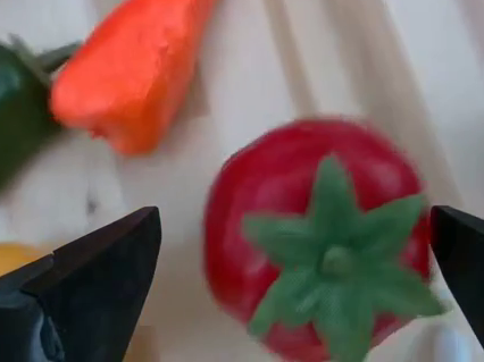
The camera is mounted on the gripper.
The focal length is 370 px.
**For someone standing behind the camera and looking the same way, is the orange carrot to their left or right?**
Left.

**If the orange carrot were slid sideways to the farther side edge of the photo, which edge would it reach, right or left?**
Right.

